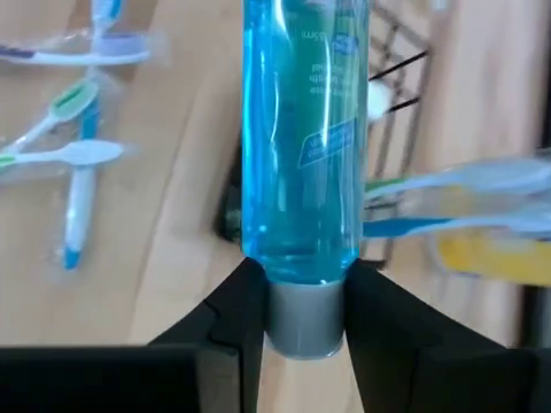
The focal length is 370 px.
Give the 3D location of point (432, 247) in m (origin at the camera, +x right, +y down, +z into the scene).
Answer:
(0.156, 0.041, 0.374)

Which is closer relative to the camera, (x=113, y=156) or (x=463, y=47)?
(x=113, y=156)

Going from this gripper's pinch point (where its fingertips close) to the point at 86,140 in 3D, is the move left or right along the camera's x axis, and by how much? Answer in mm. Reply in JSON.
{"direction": "left", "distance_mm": 117}

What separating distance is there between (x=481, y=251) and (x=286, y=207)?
30.2 cm

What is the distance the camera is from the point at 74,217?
0.22m

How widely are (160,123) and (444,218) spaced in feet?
0.62

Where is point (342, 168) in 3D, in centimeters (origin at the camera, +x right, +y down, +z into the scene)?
(1.6, -0.9, 9.0)

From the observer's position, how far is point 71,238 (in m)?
0.22

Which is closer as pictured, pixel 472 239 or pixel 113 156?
pixel 113 156

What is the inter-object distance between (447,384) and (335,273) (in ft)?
0.14

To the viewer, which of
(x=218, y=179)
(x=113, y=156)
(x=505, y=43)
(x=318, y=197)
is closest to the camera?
(x=318, y=197)

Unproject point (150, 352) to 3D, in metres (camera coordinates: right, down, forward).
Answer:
(-0.012, 0.014, 0.036)

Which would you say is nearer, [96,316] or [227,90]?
[96,316]

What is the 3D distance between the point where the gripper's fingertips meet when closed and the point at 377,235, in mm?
120

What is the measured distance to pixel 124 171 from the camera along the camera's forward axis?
244 mm

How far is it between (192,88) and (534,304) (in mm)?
470

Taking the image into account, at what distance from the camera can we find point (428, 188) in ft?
0.56

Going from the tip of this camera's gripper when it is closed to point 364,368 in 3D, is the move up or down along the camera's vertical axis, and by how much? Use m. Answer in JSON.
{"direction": "down", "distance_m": 0.018}

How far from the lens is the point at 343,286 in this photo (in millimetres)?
93

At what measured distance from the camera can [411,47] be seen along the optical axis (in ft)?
1.27

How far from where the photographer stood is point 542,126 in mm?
508

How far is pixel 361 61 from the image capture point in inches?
3.61

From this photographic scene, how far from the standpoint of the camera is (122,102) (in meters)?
0.24

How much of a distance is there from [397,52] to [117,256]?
1.067 ft

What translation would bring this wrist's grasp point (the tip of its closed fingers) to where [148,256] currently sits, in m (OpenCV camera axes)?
(-0.093, 0.015, 0.139)

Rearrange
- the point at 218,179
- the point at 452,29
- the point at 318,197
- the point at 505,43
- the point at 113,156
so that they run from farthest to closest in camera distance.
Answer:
the point at 505,43 → the point at 452,29 → the point at 218,179 → the point at 113,156 → the point at 318,197

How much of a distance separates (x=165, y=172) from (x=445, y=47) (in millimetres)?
345
